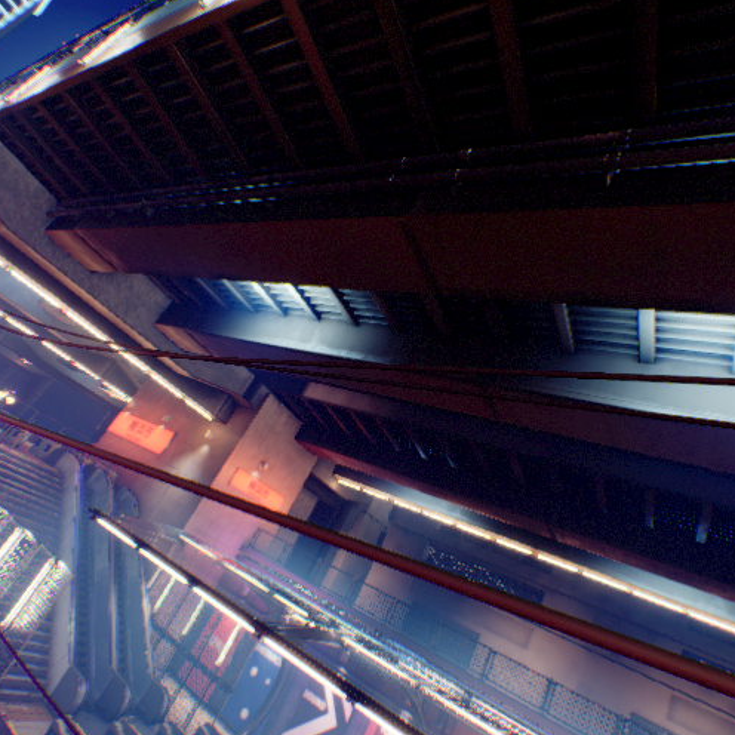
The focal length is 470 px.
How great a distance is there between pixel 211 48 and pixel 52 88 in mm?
6358

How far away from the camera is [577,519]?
19706mm

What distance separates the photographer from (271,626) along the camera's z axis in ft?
30.8

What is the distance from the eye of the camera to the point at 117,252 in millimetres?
17033

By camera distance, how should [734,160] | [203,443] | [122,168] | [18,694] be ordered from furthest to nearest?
1. [203,443]
2. [18,694]
3. [122,168]
4. [734,160]

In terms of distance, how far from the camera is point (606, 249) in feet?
23.4

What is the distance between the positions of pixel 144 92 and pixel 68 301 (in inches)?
489

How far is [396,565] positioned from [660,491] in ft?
60.1

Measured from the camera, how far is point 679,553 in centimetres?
1736

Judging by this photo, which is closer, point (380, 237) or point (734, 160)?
point (734, 160)

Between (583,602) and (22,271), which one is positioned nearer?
(22,271)

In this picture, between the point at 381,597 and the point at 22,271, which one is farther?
the point at 381,597

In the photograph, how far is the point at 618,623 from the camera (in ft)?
112

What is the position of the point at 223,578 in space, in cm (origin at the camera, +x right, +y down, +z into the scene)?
(-815, 1202, 2693)

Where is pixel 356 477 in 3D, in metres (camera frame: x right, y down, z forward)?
(-0.72, 7.69, 32.71)

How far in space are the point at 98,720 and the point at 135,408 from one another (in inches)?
788

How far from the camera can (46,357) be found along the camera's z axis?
2022 inches

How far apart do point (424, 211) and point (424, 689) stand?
993 centimetres

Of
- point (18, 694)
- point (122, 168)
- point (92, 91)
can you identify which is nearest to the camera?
point (92, 91)

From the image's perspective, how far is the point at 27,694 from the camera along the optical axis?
16.2m

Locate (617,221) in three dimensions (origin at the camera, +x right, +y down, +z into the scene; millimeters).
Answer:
(3558, -2067, 6654)

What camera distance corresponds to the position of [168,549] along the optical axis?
2435 centimetres

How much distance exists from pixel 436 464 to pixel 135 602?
15.8 m
